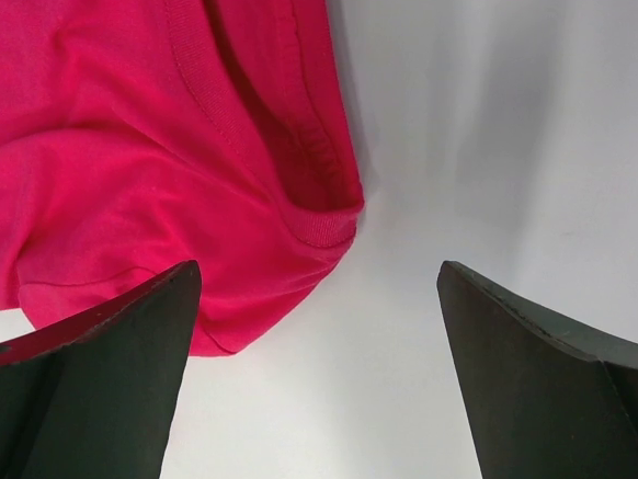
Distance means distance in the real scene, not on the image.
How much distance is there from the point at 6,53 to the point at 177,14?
3.75 inches

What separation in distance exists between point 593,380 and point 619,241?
0.401 feet

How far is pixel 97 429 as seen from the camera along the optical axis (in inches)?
3.51

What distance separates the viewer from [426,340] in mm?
210

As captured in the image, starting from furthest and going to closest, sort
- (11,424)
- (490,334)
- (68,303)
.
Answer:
(68,303)
(490,334)
(11,424)

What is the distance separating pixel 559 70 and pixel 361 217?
3.71 inches

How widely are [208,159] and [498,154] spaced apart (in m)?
0.12

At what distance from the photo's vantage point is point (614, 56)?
5.75 inches

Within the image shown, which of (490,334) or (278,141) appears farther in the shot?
(278,141)

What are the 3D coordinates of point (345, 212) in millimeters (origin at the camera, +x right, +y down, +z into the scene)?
(12, -13, 184)

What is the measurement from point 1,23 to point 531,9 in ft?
0.73

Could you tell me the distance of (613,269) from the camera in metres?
0.17

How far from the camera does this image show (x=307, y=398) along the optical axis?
0.25 meters

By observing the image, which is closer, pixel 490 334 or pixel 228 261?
pixel 490 334

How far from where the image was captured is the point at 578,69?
151 mm

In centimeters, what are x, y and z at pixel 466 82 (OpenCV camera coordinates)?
(5.7, -6.1, 16.4)

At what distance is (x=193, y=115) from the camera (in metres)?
0.18

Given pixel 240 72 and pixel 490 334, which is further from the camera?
pixel 240 72

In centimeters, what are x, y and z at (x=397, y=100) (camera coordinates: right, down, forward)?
(3.2, -5.7, 17.4)

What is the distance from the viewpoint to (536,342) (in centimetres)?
8.9

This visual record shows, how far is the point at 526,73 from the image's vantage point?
156 millimetres

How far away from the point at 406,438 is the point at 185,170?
0.597 ft

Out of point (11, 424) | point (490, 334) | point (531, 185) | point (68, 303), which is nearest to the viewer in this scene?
point (11, 424)
